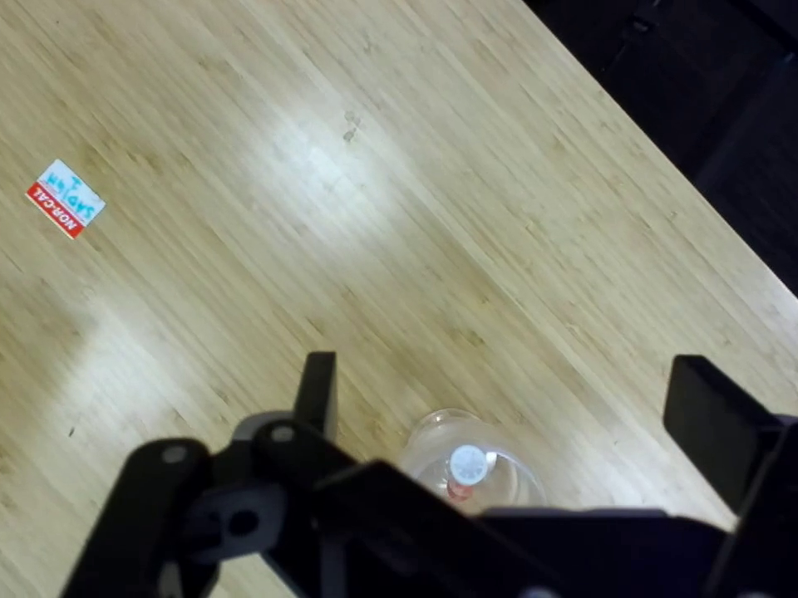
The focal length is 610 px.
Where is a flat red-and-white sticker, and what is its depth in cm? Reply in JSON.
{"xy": [66, 199], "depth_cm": 45.7}
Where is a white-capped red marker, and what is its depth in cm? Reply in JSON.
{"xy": [469, 465], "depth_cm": 29.5}
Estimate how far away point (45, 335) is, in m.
0.461
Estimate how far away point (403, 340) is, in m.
0.453
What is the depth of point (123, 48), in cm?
45.1
